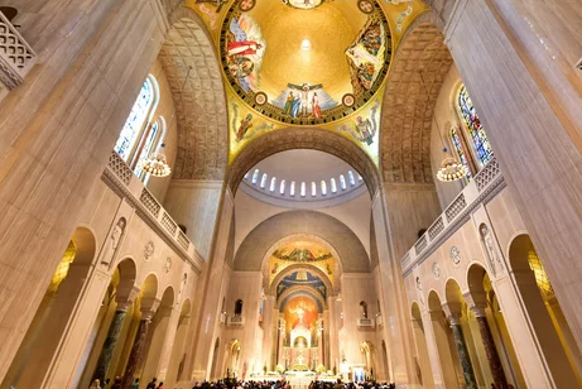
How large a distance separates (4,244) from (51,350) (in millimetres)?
3340

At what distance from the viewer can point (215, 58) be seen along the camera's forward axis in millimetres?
11395

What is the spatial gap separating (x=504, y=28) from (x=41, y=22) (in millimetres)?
7242

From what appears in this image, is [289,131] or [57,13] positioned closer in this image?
[57,13]

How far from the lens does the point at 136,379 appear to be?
9285 mm

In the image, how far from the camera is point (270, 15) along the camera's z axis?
41.0ft

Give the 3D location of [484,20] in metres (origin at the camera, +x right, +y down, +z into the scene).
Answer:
(3.54, -3.18, 5.32)

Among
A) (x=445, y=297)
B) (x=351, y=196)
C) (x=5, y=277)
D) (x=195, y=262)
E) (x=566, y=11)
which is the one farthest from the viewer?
(x=351, y=196)

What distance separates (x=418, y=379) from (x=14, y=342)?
11.4 m

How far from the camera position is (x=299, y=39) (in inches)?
543

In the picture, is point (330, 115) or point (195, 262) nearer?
point (195, 262)

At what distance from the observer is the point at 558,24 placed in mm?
4288

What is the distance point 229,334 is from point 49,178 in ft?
62.3

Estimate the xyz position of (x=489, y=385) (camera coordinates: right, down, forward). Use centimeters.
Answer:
(593, 568, 896)

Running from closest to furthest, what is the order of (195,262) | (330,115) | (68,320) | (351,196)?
(68,320)
(195,262)
(330,115)
(351,196)

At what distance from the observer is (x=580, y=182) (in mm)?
3460

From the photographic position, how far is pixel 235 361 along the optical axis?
2022 cm

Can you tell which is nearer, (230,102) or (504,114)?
(504,114)

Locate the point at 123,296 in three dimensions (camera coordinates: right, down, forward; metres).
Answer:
(-4.27, 2.58, 8.03)

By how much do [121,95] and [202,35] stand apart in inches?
248

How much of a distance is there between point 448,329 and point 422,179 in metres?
6.08

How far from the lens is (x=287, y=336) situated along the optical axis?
3626cm

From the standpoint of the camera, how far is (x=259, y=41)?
1271cm
